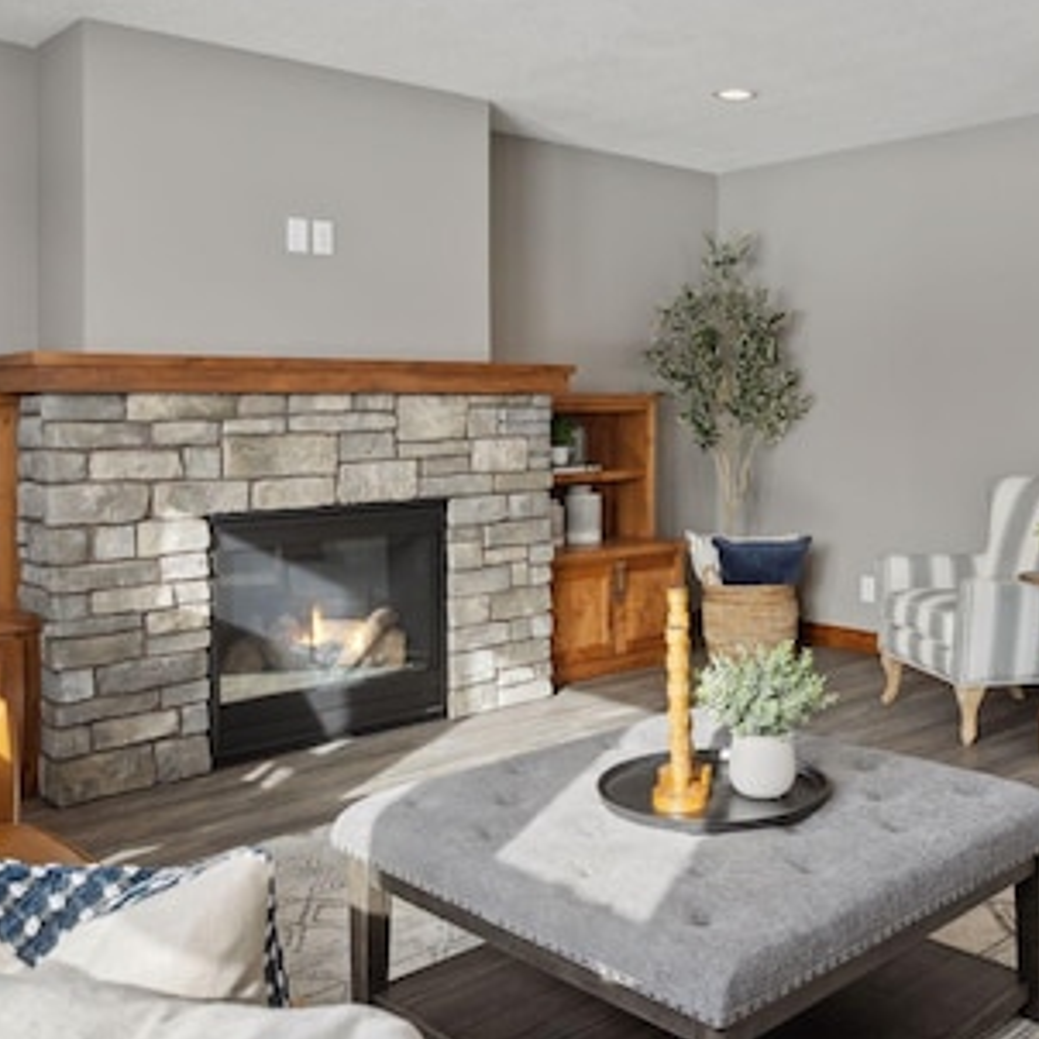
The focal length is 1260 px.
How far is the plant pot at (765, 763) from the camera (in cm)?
244.7
